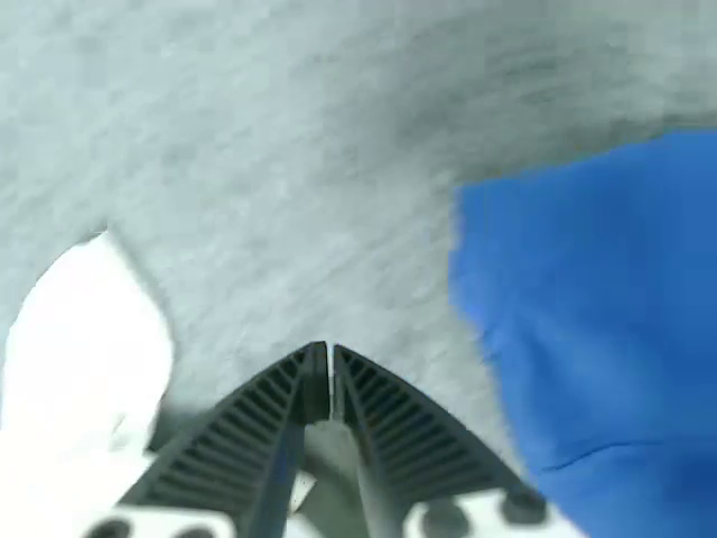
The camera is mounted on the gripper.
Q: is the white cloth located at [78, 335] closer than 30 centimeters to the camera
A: Yes.
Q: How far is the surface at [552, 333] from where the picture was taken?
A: About 21.2 centimeters from the camera.
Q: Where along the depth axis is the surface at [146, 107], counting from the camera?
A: Depth: 22.0 centimeters.
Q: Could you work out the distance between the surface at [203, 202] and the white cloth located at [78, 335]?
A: Just about 7.9 centimeters.
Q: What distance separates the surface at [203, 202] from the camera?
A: Approximately 22.3 centimeters.
